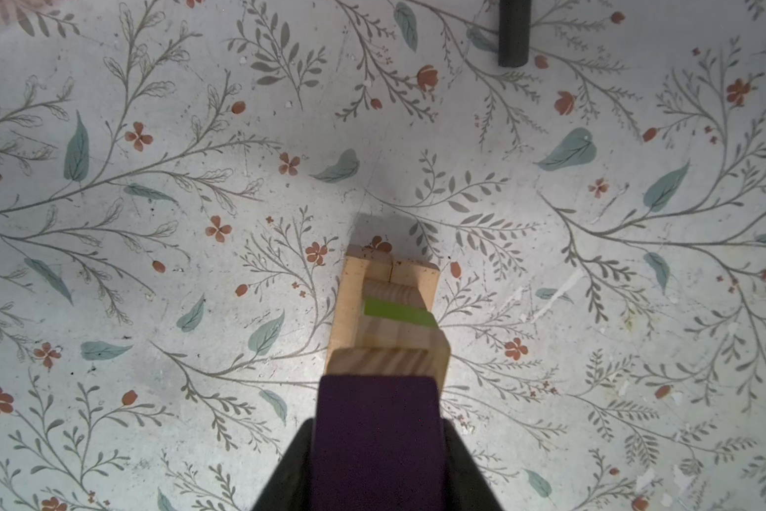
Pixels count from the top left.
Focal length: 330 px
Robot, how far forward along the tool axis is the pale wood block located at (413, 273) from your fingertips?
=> about 8.5 centimeters
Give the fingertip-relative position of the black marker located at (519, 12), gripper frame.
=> 7.2 centimeters to the right, 11.1 centimeters up, 13.4 centimeters forward
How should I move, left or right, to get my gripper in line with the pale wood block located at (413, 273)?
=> right
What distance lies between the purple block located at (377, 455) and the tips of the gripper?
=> about 2.6 centimeters
